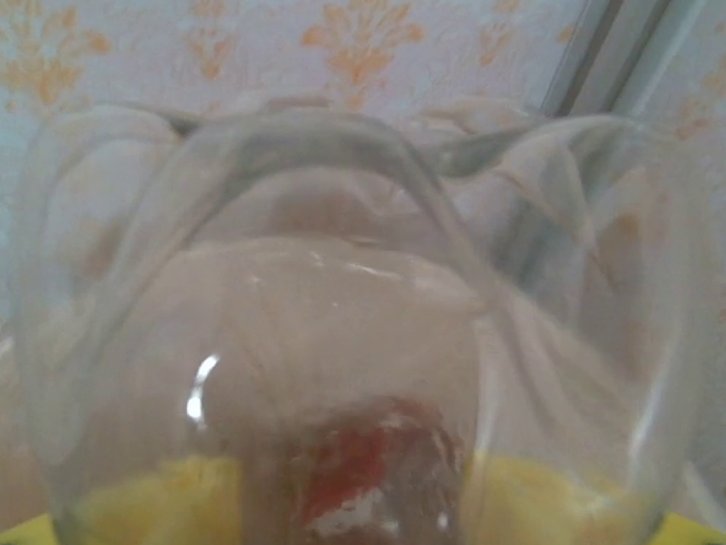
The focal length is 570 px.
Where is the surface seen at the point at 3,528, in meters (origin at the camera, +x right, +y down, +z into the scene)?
(-0.135, 0.096, 0.210)

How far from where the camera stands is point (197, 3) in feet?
0.762

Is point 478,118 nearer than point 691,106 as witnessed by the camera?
No

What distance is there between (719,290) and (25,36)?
0.335 meters

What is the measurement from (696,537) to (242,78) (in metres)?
0.252

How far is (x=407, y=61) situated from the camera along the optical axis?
0.286 metres

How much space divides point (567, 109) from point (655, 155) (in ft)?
0.175

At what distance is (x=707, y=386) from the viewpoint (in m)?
0.299

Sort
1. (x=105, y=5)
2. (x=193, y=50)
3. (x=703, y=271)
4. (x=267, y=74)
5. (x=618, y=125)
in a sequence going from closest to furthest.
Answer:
(x=105, y=5) < (x=193, y=50) < (x=267, y=74) < (x=703, y=271) < (x=618, y=125)

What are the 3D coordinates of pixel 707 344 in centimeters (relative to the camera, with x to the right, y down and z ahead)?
(17.9, 3.7, 29.5)

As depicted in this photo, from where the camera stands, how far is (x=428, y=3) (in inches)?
10.41

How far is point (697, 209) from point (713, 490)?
5.99 inches

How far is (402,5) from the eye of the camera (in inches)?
10.28

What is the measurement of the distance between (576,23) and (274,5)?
0.161m

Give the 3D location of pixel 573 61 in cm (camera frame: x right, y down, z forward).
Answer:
(11.4, -11.4, 30.6)

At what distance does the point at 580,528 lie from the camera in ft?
0.233

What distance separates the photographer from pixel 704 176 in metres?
0.280

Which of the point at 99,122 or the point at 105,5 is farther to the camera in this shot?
the point at 99,122

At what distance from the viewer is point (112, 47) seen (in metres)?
0.234

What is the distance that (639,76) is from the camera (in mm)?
292

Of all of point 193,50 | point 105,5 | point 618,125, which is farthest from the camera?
point 618,125

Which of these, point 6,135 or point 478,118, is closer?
point 6,135

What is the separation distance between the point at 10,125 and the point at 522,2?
247 mm
